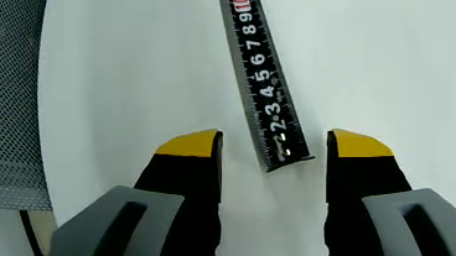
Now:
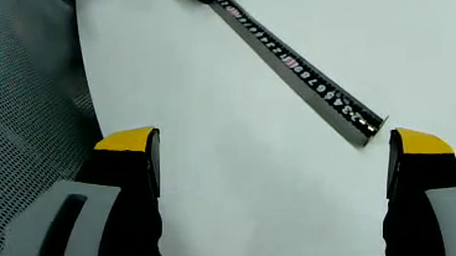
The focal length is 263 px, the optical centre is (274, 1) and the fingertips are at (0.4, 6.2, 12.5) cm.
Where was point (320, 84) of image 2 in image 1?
[259, 53]
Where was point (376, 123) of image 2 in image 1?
[296, 151]
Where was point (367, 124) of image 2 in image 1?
[285, 145]
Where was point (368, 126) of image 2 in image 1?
[285, 150]
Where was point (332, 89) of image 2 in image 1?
[271, 68]
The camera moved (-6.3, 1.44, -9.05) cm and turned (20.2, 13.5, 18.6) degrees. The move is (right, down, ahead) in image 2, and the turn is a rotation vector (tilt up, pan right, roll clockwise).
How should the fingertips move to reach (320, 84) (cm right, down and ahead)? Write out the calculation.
In image 1: (259, 53)
Lens distortion: small
Without the rotation = (259, 53) rotated by (-20.2, -13.5, -18.6) degrees = (226, 178)
Parallax in x = 226 - 320 = -94 px
Pixels from centre = 226 - 274 = -48 px
Depth = (focal length · move right - pixels from centre · move ahead) / parallax = (263 · (-6.3) - (-48) · (-9.05)) / (-94) = (-1656.9 - 434.4) / (-94) = -2091.3 / (-94) = 22.2 cm
Right of the camera ≈ 4.1 cm
Down from the camera ≈ 7.4 cm
Offset = (right, down, depth) - fingertips = (4.1, 7.4, 22.2) - (0.4, 6.2, 12.5) = (3.7, 1.2, 9.7) cm
Would the fingertips close on that exact spot? no
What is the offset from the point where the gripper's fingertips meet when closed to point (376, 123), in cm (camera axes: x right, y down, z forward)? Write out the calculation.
In image 1: (296, 151)
Lens distortion: large, but it has little effect on this depth
Without the rotation = (296, 151) rotated by (-20.2, -13.5, -18.6) degrees = (311, 296)
Parallax in y = 296 - 123 = 173 px
Pixels from centre = 296 - 1 = 295 px
Depth = (focal length · move down - pixels from centre · move ahead) / parallax = (263 · 1.44 - 295 · (-9.05)) / 173 = (378.72 - (-2669.75)) / 173 = 3048.47 / 173 = 17.6 cm
Right of the camera ≈ 7.9 cm
Down from the camera ≈ 9.4 cm
Offset = (right, down, depth) - fingertips = (7.9, 9.4, 17.6) - (0.4, 6.2, 12.5) = (7.5, 3.2, 5.1) cm
Would the fingertips close on that exact spot? no
